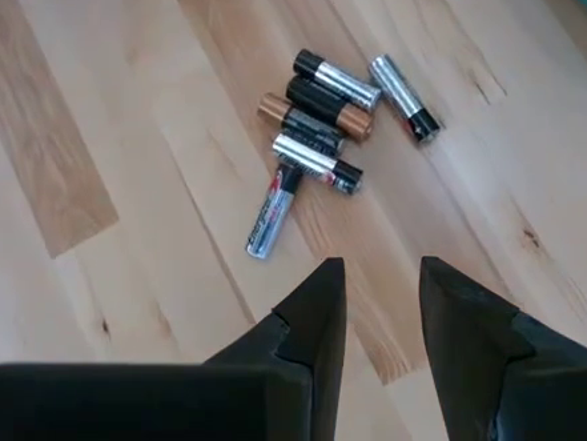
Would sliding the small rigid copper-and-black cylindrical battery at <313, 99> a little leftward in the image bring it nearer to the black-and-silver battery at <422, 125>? no
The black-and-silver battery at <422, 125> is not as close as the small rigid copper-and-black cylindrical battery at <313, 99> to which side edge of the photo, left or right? left
